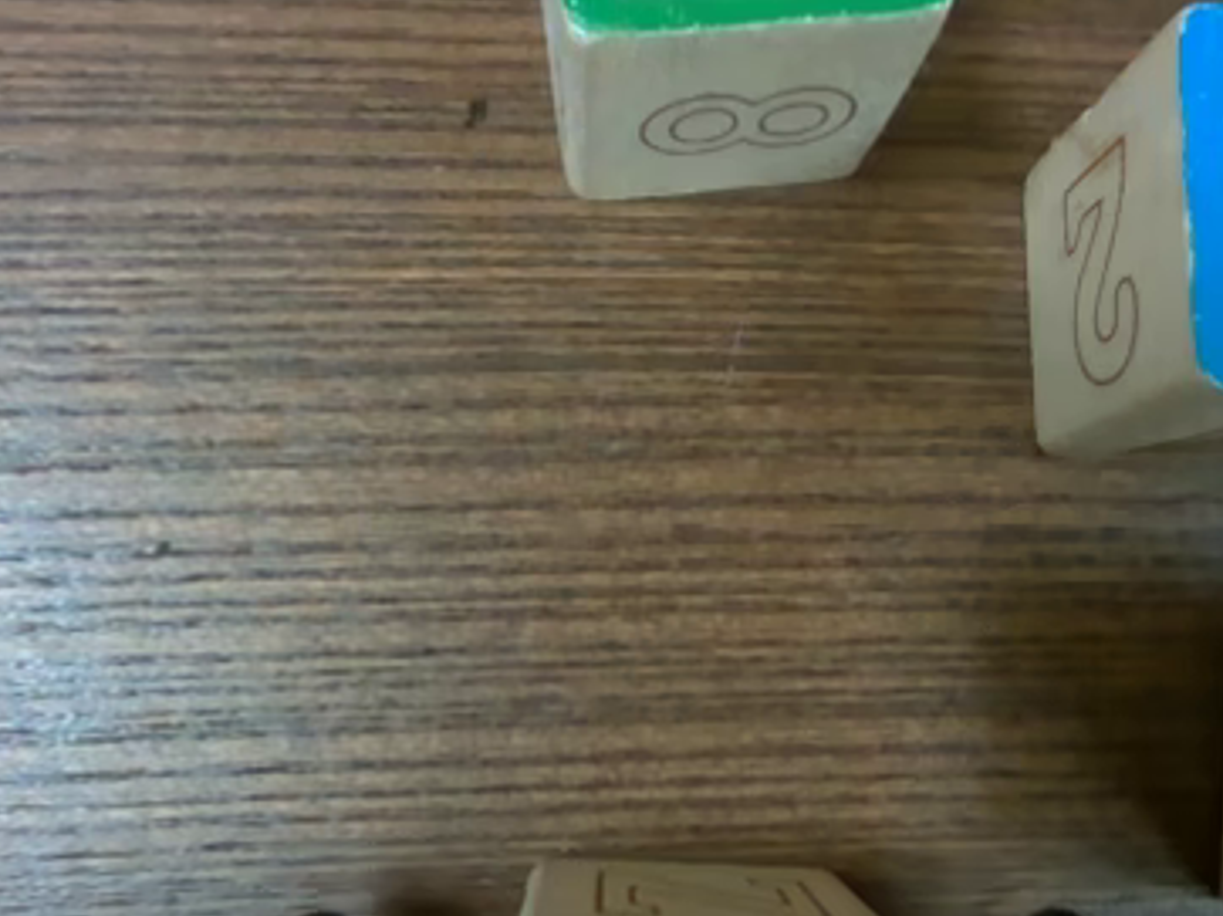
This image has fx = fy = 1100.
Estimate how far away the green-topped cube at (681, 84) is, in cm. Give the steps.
Physical size ≈ 3.0 cm
Edges: (552, 84), (910, 84)
Size in the image = 910 - 552 = 358 px
Distance = focal length × physical size / size in the image = 1100 × 3.0 / 358 = 9.2 cm
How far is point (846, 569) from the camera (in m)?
0.111
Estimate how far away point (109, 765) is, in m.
0.104
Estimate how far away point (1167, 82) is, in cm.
8.6
